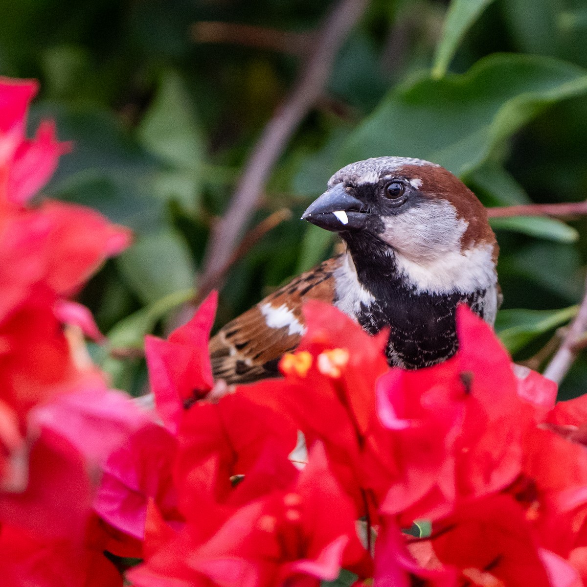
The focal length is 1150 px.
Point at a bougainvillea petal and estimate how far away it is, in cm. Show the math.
Location: (181, 364)
Edges: (166, 426), (211, 293)
Apparent span = sqrt((211 - 166)**2 + (426 - 293)**2) = 140 px
True span ~ 2.6 cm
Distance from the camera = focal length * true span / apparent span = 1150 * 2.6 / 140 = 21.4 cm
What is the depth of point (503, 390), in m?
0.205
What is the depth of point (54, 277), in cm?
18.7
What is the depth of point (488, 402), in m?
0.205
